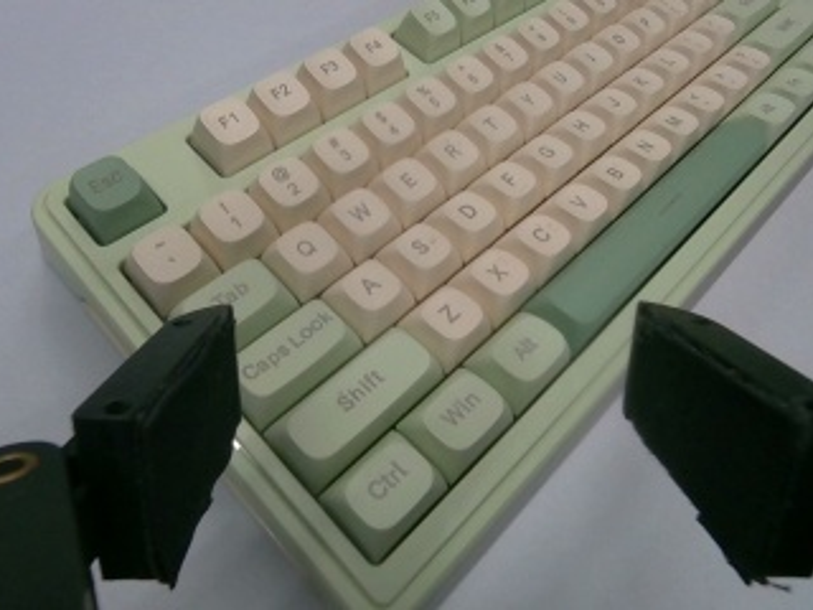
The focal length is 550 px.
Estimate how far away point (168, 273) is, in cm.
13.2
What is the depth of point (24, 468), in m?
0.062
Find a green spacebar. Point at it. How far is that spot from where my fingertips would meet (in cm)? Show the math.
Where the fingertips would meet: pixel (423, 342), depth ~ 11.4 cm
Green spacebar: pixel (595, 285), depth ~ 14.7 cm
Ahead = object depth - fingertip depth = 14.7 - 11.4 = 3.3 cm
Right of the fingertips ~ 4.9 cm
Down from the fingertips ~ -1.3 cm
Straight-line distance = sqrt(ahead**2 + right**2 + down**2) = sqrt(3.3**2 + 4.9**2 + (-1.3)**2) = 6.0 cm
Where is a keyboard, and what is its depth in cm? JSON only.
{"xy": [504, 171], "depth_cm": 16.5}
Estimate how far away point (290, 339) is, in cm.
13.0
